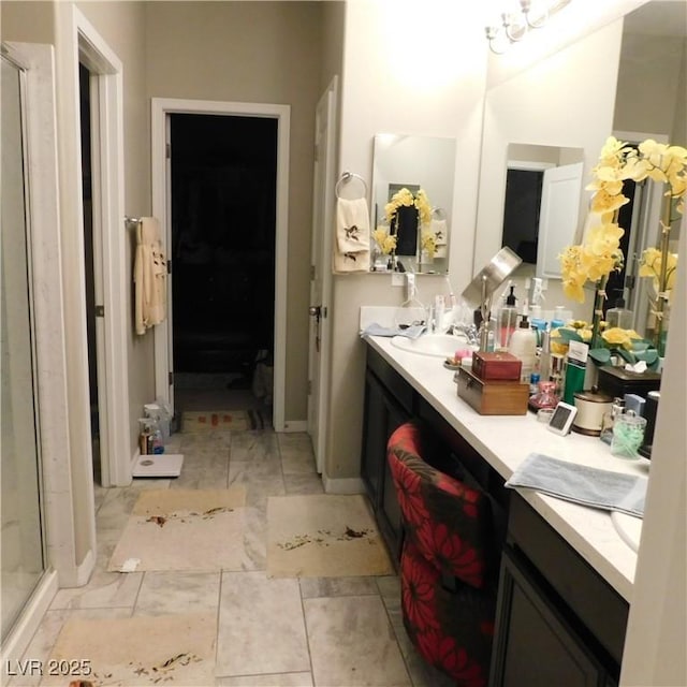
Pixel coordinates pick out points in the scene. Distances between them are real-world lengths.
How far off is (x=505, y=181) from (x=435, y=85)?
61 cm

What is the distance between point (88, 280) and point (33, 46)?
5.96 feet

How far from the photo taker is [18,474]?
6.55 ft

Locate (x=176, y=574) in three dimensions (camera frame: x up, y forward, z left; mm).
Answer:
(-914, 2348, 660)

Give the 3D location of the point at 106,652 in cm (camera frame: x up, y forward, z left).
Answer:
(-99, 190, 76)

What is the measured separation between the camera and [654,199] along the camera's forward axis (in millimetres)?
1627

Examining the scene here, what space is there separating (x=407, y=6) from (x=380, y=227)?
100cm

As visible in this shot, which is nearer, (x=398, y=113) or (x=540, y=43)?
(x=540, y=43)

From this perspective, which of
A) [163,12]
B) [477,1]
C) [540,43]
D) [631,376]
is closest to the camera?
[631,376]

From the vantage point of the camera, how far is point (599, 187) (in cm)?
166

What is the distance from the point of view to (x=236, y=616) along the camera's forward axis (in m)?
2.10

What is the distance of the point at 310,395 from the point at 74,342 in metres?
1.94

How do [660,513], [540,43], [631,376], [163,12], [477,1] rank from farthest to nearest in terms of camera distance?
[163,12] → [477,1] → [540,43] → [631,376] → [660,513]

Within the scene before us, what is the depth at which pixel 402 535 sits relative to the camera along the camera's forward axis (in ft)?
7.16

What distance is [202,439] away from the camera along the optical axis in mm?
3820

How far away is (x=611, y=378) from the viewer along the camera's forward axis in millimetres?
1556

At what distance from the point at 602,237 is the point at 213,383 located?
4.05 m

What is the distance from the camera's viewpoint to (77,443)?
7.18 feet

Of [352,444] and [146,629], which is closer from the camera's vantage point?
[146,629]

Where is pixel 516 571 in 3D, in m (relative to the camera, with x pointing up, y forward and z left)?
(-0.49, 1.27, -0.37)

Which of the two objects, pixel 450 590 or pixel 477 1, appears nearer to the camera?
pixel 450 590

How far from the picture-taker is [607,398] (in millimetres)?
1532

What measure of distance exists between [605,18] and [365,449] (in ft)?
6.66
